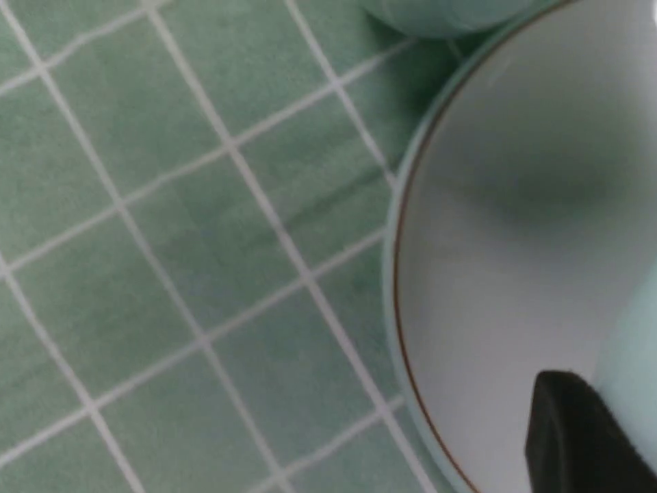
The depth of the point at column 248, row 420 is 19.7 cm.
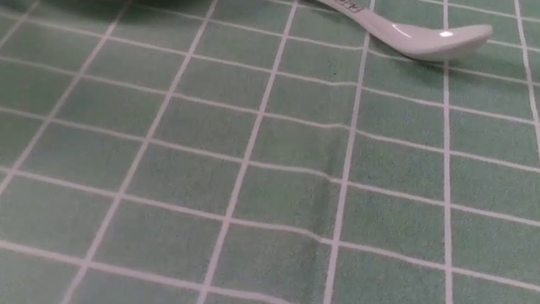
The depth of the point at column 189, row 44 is 40.8 cm.
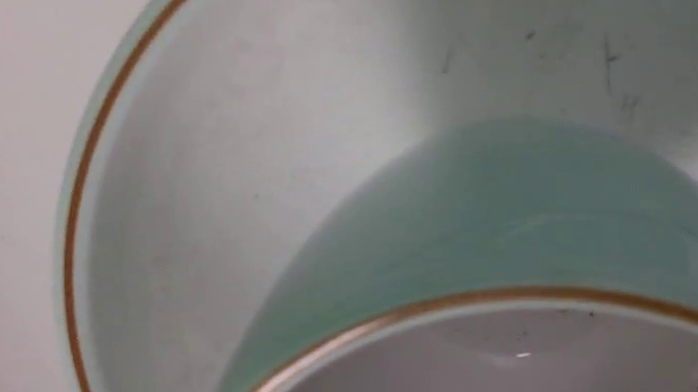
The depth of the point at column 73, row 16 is 16.4 cm.
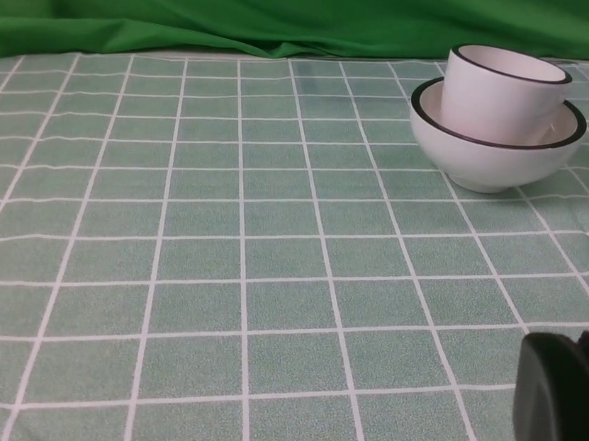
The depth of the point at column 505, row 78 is 37.2 cm.
